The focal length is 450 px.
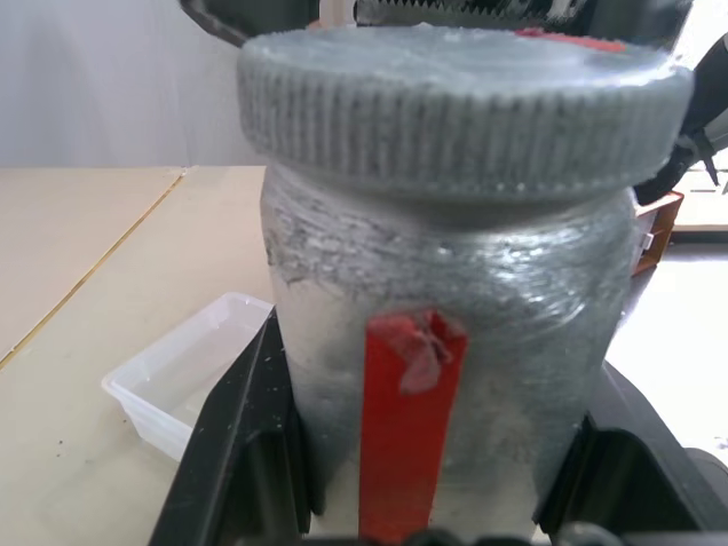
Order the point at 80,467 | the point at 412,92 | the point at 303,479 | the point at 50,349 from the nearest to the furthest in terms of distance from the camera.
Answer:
the point at 412,92 → the point at 303,479 → the point at 80,467 → the point at 50,349

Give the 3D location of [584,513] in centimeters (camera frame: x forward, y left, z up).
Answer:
(6.4, -3.2, -3.5)

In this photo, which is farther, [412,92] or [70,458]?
[70,458]

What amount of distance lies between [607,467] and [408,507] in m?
0.028

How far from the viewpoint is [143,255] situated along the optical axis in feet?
1.406

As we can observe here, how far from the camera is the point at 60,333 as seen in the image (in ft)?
1.077

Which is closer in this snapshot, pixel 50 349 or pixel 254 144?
pixel 254 144

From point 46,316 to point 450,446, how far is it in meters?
0.389

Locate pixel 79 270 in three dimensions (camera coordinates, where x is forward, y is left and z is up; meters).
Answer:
(0.404, 0.258, 0.002)

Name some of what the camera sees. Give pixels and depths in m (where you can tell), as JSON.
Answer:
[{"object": "jar", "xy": [444, 331], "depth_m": 0.056}, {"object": "red strip", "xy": [405, 428]}, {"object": "box", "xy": [186, 389]}]

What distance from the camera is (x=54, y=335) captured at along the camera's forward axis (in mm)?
326

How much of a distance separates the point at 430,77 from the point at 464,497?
54 mm

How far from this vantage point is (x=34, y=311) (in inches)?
13.82

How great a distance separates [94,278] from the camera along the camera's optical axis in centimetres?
39.3

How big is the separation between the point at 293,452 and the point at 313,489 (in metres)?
0.010

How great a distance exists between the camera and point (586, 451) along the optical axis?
6.1 centimetres

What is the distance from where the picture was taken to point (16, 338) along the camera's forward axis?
0.324 metres

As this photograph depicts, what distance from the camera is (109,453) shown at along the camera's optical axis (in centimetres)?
23.8
